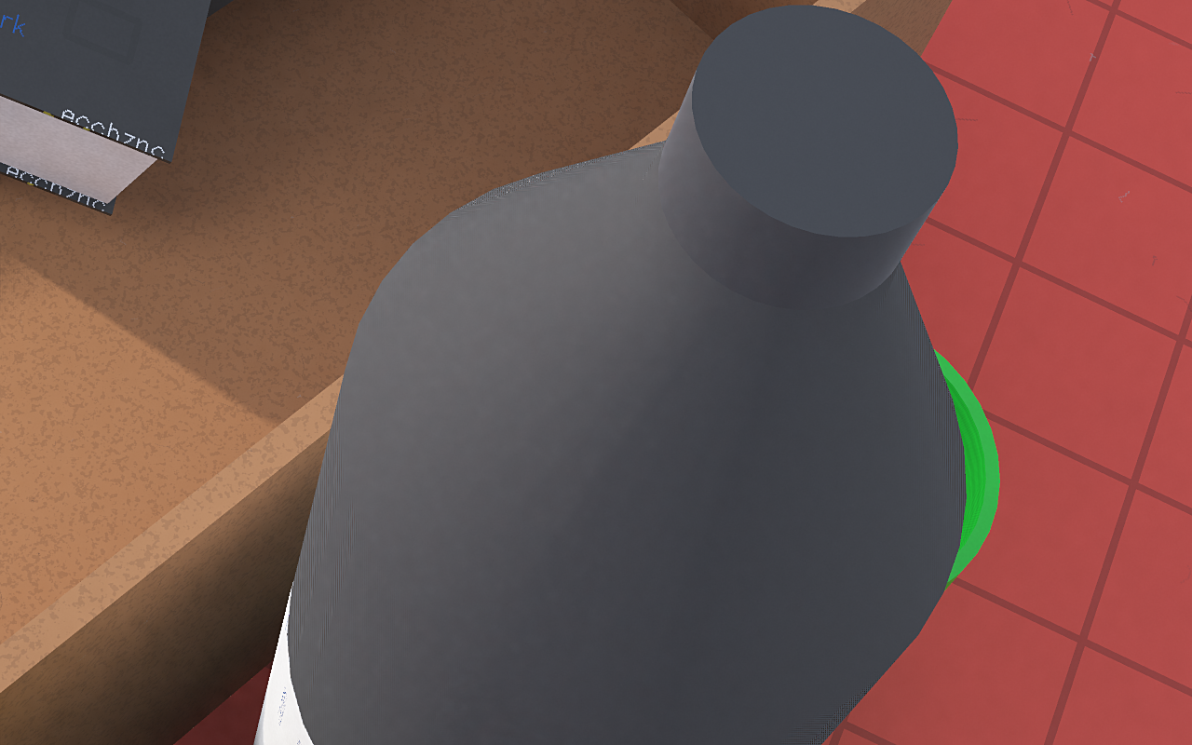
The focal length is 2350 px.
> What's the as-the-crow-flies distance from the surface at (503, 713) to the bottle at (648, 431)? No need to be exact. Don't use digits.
two inches
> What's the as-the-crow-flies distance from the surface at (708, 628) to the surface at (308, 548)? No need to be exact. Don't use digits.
three inches
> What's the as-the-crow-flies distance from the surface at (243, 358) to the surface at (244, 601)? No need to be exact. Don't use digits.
four inches
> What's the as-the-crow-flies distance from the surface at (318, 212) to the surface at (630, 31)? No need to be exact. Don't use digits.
four inches
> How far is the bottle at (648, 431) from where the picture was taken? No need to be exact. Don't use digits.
eleven inches
